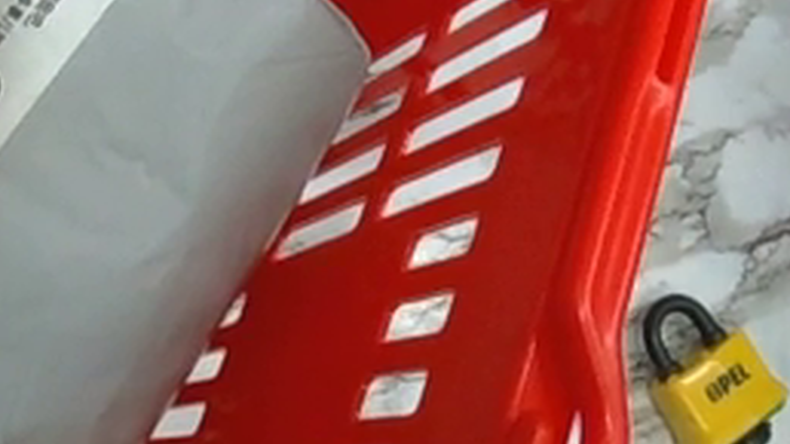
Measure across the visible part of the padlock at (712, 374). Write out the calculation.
Physical size ~ 4.5 cm
Edges: (656, 400), (756, 354)
Size in pixels = sqrt((756 - 656)**2 + (400 - 354)**2) = 110 px
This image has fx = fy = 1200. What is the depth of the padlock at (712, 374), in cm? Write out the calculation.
Distance from the camera = focal length * physical size / size in pixels = 1200 * 4.5 / 110 = 49.1 cm
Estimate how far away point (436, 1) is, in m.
0.275
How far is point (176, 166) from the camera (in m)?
0.225
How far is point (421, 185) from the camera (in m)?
0.247
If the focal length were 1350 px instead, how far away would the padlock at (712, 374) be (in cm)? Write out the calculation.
Distance from the camera = focal length * physical size / size in pixels = 1350 * 4.5 / 110 = 55.2 cm
